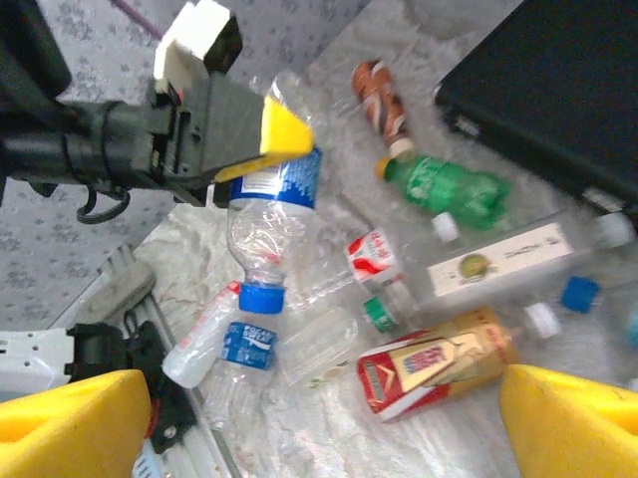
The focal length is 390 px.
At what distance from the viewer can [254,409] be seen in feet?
1.576

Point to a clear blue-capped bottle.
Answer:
(259, 231)

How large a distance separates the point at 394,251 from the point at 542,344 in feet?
0.547

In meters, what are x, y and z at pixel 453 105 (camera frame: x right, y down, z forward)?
(0.159, -0.161, 0.465)

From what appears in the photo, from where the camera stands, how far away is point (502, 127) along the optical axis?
0.421 meters

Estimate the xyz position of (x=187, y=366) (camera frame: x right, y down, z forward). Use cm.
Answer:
(-17.0, 16.4, 49.7)

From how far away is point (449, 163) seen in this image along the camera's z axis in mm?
439

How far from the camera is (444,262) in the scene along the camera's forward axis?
1.281 ft

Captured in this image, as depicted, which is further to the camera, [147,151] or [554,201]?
[554,201]

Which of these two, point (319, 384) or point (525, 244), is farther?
point (319, 384)

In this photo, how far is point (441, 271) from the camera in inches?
15.23

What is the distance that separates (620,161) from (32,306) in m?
0.925

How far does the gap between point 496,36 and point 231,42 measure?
358 mm

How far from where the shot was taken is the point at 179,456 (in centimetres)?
50.2

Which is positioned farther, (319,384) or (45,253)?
(45,253)

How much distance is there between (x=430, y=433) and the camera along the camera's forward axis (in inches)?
15.03

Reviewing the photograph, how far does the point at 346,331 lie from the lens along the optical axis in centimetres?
43.2

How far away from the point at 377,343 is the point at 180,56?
1.095 ft
